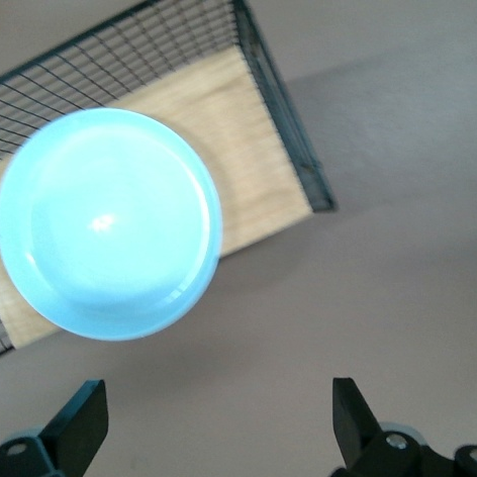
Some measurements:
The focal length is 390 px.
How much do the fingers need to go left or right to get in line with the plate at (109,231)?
102 mm left

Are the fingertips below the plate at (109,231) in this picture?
yes

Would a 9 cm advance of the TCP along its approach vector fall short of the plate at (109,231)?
yes

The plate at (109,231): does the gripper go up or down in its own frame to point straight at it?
up

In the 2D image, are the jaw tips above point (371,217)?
no

